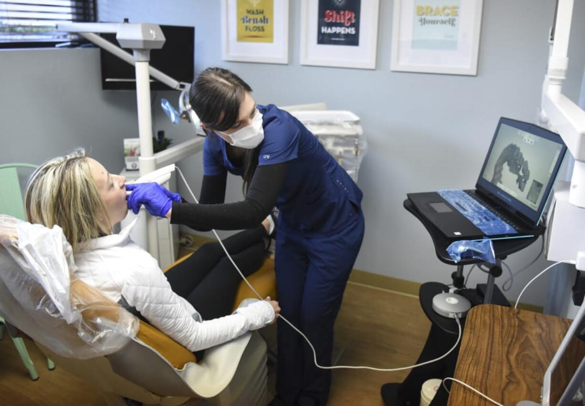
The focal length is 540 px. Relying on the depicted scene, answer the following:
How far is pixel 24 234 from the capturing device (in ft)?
3.29

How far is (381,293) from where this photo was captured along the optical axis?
9.20 feet

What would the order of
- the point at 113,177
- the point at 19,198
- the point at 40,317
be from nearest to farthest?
the point at 40,317, the point at 113,177, the point at 19,198

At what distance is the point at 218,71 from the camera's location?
1.50 metres

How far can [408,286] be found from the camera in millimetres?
2764

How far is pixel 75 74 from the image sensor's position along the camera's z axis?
8.52 ft

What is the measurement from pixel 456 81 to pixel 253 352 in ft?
4.81

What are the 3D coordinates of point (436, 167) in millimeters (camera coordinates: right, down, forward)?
(668, -164, 2516)

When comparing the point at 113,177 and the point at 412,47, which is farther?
the point at 412,47

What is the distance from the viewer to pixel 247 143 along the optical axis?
1562 millimetres

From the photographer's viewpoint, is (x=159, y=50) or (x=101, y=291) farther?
(x=159, y=50)

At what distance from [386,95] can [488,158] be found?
0.73m

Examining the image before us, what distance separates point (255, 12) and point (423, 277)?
155cm

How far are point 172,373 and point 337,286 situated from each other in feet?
2.43

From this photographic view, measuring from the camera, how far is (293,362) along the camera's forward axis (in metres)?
1.92

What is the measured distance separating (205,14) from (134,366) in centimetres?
203

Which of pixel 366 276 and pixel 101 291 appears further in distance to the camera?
pixel 366 276

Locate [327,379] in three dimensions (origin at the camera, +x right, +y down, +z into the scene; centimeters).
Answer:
(13, 64, 196)

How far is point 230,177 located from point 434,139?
1134mm

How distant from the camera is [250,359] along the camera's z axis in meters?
1.65

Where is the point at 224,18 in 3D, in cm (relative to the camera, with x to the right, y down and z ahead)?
(-34, -92, 270)

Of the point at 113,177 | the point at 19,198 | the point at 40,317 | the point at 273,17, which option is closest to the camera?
the point at 40,317

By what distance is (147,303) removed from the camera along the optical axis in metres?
1.25
